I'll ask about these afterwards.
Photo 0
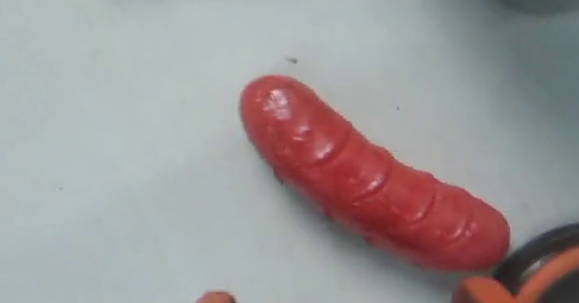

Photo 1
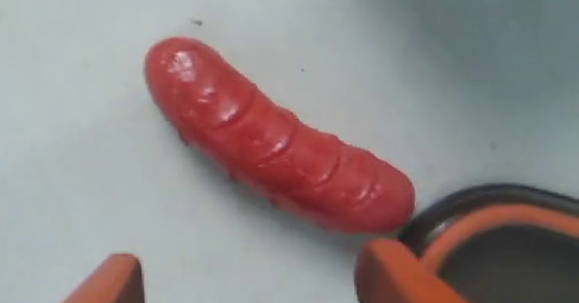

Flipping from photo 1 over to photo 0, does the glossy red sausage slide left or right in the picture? Right
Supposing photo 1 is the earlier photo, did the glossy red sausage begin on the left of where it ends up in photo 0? Yes
